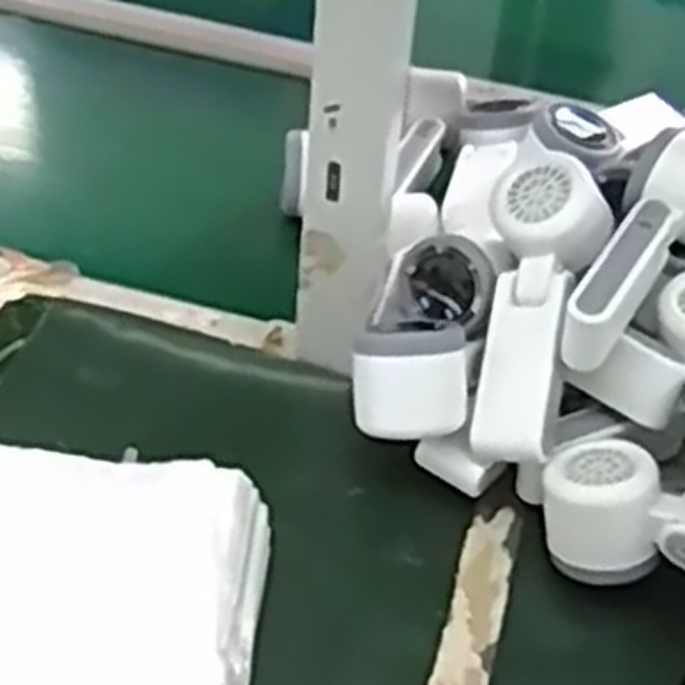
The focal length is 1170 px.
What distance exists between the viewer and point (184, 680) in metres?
0.505

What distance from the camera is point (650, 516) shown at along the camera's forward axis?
55.9 centimetres

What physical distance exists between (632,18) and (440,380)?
772 mm

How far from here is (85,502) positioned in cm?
56.4

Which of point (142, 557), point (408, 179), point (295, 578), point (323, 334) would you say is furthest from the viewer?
point (408, 179)

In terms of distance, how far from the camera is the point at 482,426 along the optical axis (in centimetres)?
59.9

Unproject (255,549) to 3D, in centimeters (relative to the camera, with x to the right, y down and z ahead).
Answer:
(-4.1, 9.8, 56.7)

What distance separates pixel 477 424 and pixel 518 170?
0.142 meters

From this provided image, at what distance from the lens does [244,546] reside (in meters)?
0.561

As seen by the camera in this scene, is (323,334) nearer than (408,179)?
Yes

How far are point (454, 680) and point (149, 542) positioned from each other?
15.6 centimetres

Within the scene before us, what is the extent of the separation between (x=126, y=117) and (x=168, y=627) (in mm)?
2314

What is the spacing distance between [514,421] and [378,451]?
0.086 meters

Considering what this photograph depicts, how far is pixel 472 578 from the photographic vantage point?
59.5 centimetres

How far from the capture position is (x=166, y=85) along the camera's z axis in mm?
2650

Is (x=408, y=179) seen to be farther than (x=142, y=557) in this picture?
Yes

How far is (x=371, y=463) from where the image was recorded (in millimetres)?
641

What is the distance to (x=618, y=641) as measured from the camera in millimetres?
581

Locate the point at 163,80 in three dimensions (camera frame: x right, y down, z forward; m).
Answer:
(-0.405, -0.595, 2.653)

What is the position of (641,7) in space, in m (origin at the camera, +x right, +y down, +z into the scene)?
(0.317, -0.354, 1.208)

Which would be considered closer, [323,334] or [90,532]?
[90,532]

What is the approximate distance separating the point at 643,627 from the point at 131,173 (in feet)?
7.483

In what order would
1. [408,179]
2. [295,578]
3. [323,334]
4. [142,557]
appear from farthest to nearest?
[408,179]
[323,334]
[295,578]
[142,557]
